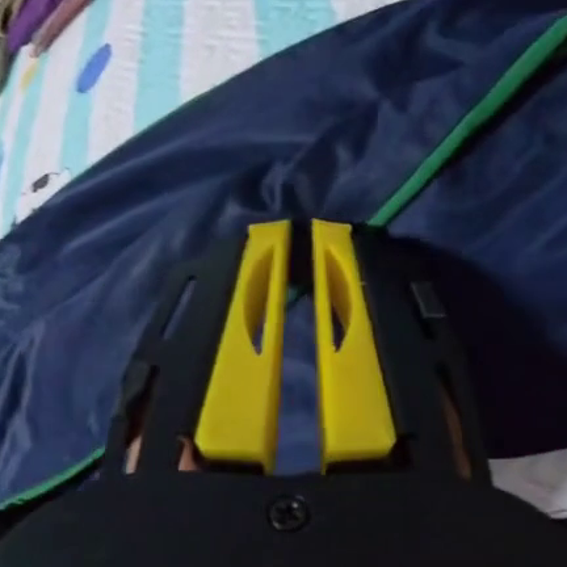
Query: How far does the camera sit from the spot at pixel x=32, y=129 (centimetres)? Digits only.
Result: 42.1
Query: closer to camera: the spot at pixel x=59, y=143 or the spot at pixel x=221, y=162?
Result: spot at pixel x=221, y=162
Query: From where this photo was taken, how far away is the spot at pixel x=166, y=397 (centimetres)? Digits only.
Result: 7.1
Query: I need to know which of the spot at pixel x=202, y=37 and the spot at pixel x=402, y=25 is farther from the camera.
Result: spot at pixel x=202, y=37
